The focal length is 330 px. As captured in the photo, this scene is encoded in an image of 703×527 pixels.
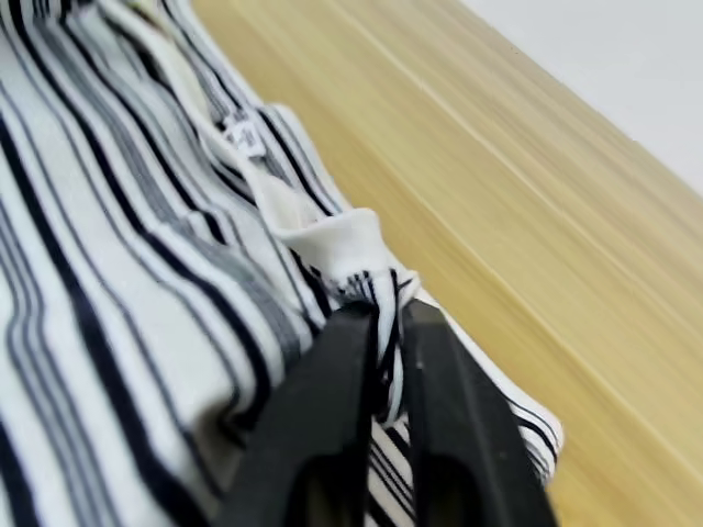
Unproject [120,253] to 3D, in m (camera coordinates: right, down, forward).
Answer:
(-0.076, -0.010, 0.107)

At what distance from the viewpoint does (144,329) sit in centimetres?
9.1

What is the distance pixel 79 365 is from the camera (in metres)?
0.084

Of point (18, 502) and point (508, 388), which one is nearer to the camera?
point (18, 502)

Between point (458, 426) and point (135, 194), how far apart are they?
129mm

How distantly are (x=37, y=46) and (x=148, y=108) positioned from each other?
0.059 m

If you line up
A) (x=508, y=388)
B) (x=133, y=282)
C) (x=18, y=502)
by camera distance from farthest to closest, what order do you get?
1. (x=508, y=388)
2. (x=133, y=282)
3. (x=18, y=502)

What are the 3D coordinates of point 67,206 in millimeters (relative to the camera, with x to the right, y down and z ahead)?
(-97, -25, 111)

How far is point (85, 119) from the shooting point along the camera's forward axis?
12.9 cm

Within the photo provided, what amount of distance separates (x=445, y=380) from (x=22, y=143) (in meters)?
0.162

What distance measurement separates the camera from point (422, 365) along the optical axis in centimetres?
6.5

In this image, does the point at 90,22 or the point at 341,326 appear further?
the point at 90,22

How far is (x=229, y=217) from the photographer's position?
12.4cm

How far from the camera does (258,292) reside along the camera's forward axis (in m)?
0.105

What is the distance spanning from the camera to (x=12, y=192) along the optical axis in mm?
109

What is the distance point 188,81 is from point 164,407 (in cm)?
14.1

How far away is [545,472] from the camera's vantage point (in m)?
0.122

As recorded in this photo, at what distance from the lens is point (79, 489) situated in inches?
2.83

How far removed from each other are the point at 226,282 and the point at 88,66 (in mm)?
125

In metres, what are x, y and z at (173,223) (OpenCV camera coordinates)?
(-0.065, -0.021, 0.118)

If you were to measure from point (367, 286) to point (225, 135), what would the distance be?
10.7cm

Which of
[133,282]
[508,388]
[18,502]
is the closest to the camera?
[18,502]
